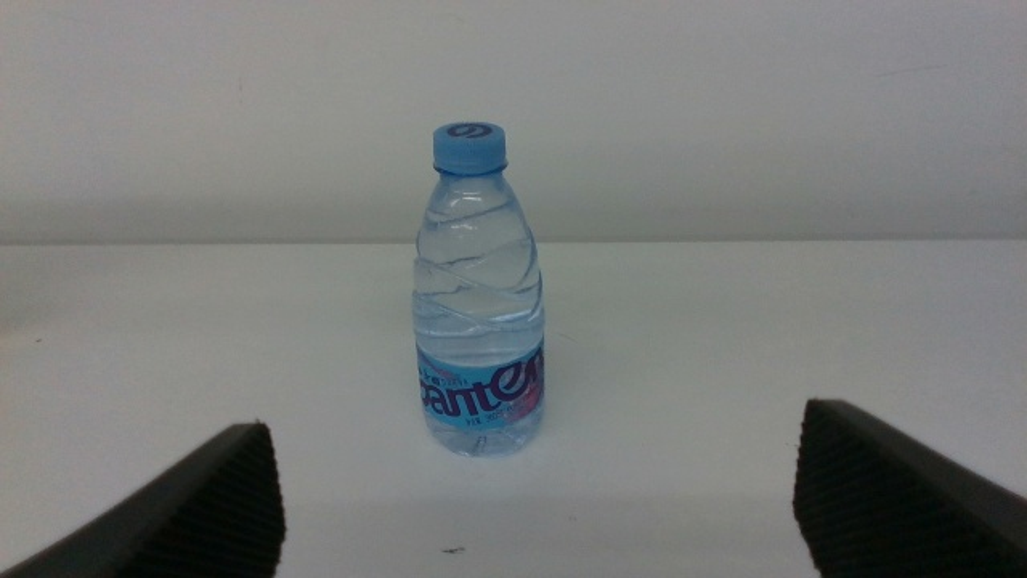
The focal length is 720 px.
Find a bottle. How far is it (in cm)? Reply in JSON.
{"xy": [478, 313], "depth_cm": 31.8}
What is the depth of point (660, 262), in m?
0.555
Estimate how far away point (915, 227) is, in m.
0.619
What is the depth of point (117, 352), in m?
0.459
